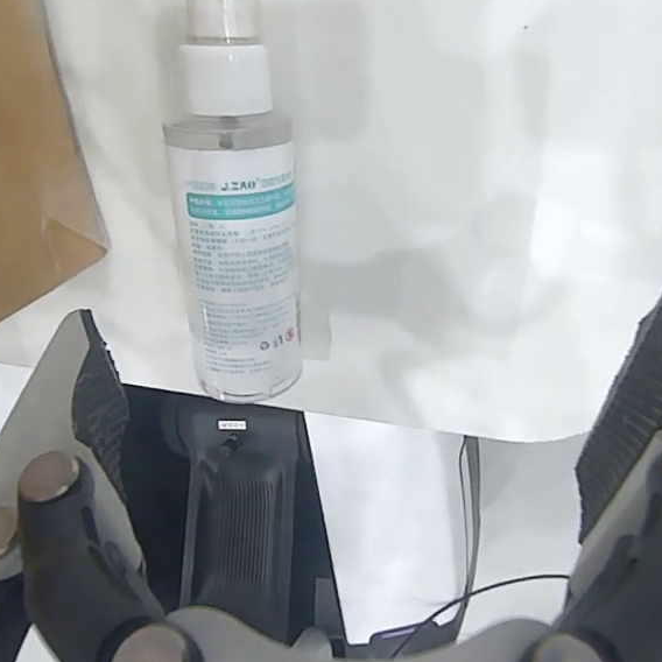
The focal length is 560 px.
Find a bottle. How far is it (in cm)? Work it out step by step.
Pixel: (231, 157)
Edge pixels: (170, 176), (293, 161)
Size in the image = √((293 − 170)² + (176 − 161)²) = 124 px
Real size ≈ 3.6 cm
Distance from the camera = focal length × real size / size in the image = 560 × 3.6 / 124 = 16.3 cm
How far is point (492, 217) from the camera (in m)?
0.184
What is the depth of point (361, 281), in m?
0.207
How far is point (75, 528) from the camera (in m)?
0.071
